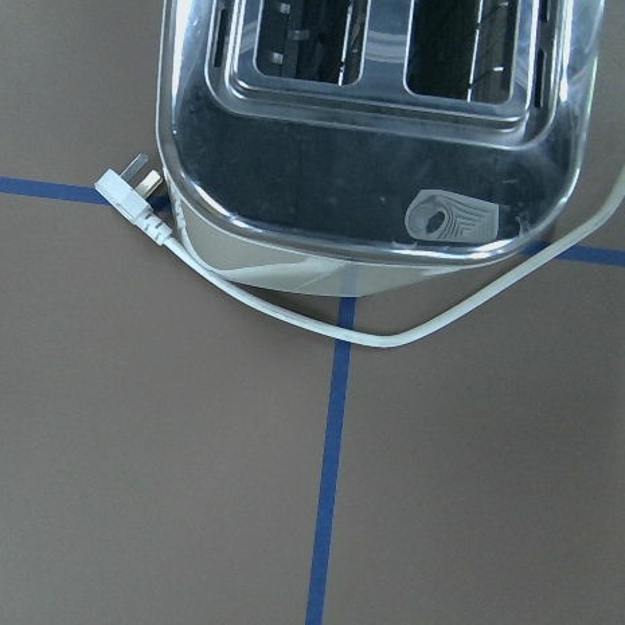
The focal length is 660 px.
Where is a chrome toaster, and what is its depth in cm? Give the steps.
Location: (370, 101)
Edge pixels: (159, 137), (585, 137)
Apparent span = 585 − 159 = 426 px
Actual span ≈ 14.4 cm
Distance = focal length × actual span ÷ apparent span = 660 × 14.4 ÷ 426 = 22.3 cm
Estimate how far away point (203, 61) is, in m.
0.220
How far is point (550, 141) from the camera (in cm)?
21.9
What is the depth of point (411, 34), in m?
0.221
